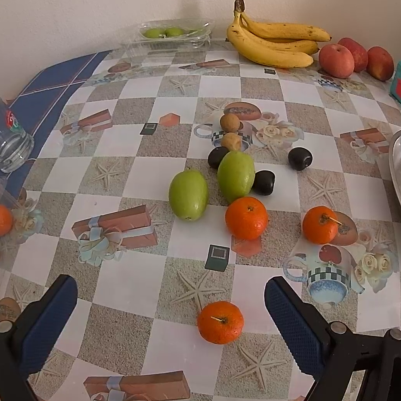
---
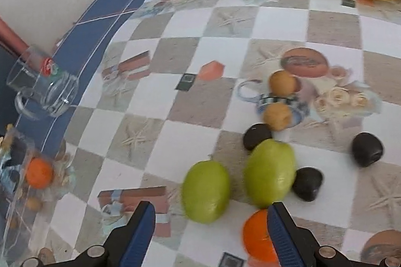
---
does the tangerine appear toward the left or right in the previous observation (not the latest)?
right
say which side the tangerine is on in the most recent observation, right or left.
left
